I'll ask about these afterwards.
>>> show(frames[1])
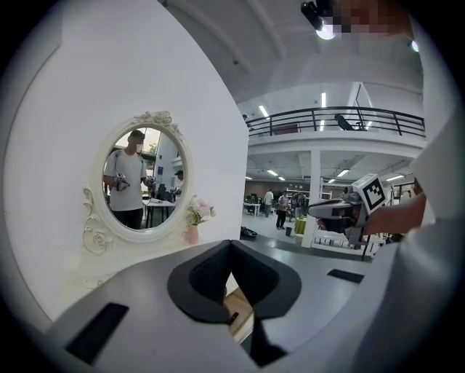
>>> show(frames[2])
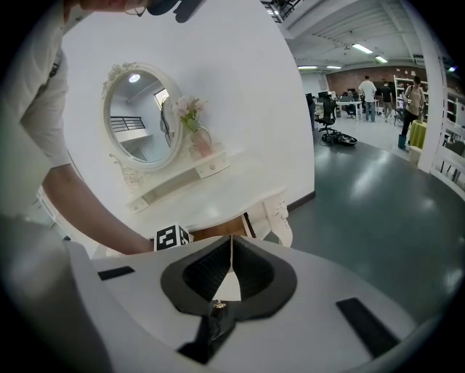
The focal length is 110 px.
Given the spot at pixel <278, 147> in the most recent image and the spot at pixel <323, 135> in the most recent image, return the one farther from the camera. My answer is the spot at pixel <323, 135> in the most recent image.
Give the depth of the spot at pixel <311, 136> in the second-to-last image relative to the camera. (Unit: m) About 2.18 metres from the camera.
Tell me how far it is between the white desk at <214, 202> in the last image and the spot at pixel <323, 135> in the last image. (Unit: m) roughly 2.93 metres
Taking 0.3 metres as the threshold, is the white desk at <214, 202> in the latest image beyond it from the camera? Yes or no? Yes.
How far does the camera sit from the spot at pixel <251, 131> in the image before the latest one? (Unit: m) The camera is 3.40 metres from the spot at pixel <251, 131> in the image before the latest one.
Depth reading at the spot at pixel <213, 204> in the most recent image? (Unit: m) Somewhere near 0.36 metres.
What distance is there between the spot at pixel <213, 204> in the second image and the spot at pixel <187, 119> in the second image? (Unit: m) Just about 0.37 metres.
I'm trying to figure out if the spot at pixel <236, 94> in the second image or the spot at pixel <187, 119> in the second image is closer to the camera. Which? The spot at pixel <187, 119> in the second image is nearer.
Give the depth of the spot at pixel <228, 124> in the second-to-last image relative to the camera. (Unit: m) Close to 0.99 metres.
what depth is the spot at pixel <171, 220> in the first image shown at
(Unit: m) Roughly 0.60 metres.
